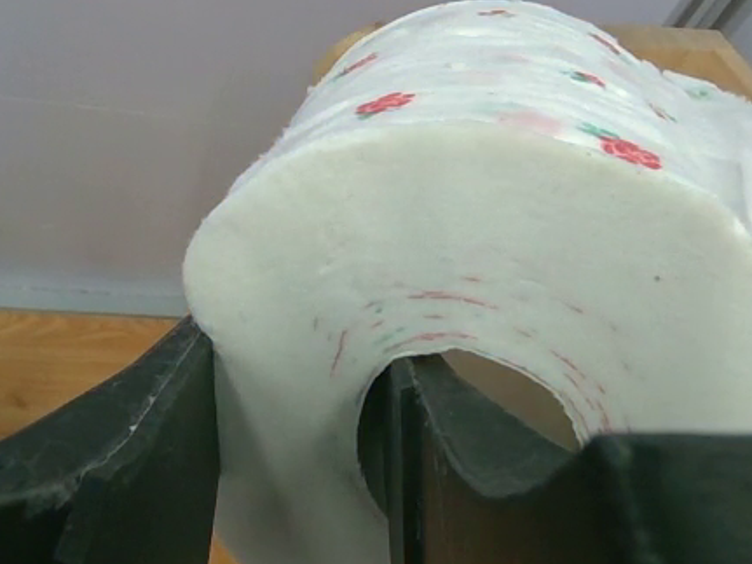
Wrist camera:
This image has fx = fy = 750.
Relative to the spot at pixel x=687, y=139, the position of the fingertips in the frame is lower.
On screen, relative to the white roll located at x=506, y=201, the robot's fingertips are lower.
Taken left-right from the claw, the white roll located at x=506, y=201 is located 0.03 m right.
